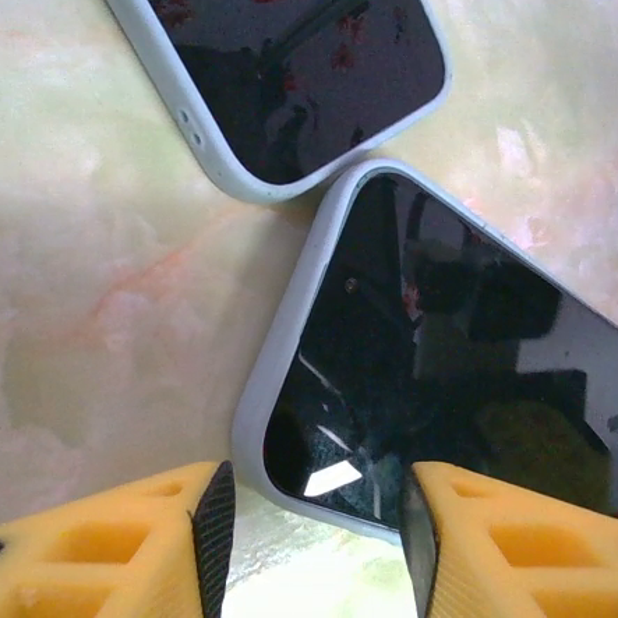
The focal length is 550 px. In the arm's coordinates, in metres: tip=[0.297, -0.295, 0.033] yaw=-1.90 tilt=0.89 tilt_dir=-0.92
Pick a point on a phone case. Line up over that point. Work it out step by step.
Phone case: at (177, 102)
Spot straight below the gripper: (296, 449)
Error right in the picture: about -0.026 m
Error up in the picture: about 0.063 m
Picture right, in the arm's axes = (cos(yaw), sin(yaw)) = (cos(-1.90), sin(-1.90)) = (-0.323, -0.946)
Picture up, in the arm's axes = (-sin(yaw), cos(yaw)) = (0.946, -0.323)
Move = error right * picture right + error up * picture up = -0.026 * (-0.323, -0.946) + 0.063 * (0.946, -0.323) = (0.068, 0.004) m
New position = tip + move = (0.297, -0.295) + (0.068, 0.004) = (0.365, -0.291) m
Length of the move = sqrt(0.068^2 + 0.004^2) = 0.068 m
Lined up already (within 0.02 m)? 0.068 >= 0.02, so no
